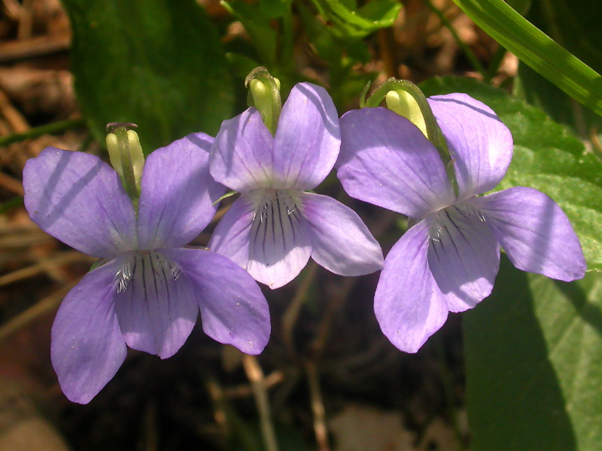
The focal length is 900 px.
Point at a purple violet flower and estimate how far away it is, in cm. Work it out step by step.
Position in the image: (138, 262)
Opposite edges: (93, 156), (174, 352)
Size in the image = sqrt((174 - 93)**2 + (352 - 156)**2) = 212 px
Physical size ~ 1.9 cm
Depth = focal length * physical size / size in the image = 900 * 1.9 / 212 = 8.1 cm
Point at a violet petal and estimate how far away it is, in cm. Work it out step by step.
Position in the image: (88, 336)
Opposite edges: (77, 402), (100, 266)
Size in the image = sqrt((100 - 77)**2 + (402 - 266)**2) = 138 px
Physical size ~ 1.3 cm
Depth = focal length * physical size / size in the image = 900 * 1.3 / 138 = 8.5 cm
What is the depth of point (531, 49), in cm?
8.9
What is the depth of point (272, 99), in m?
0.083
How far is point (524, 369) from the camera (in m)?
0.105
